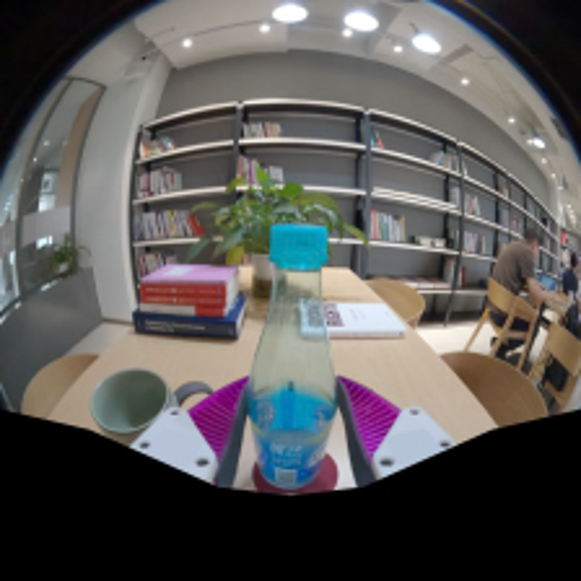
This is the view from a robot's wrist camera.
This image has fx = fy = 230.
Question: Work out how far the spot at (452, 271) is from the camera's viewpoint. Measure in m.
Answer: Somewhere near 1.9 metres.

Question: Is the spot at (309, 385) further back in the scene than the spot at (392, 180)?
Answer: No

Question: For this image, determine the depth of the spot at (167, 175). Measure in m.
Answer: 1.7 metres from the camera.

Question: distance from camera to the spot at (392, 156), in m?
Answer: That's 1.6 metres.

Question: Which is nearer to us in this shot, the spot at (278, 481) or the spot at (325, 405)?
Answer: Pretty sure it's the spot at (325, 405).

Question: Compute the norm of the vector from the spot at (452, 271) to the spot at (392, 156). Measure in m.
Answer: Straight line: 1.3 metres.

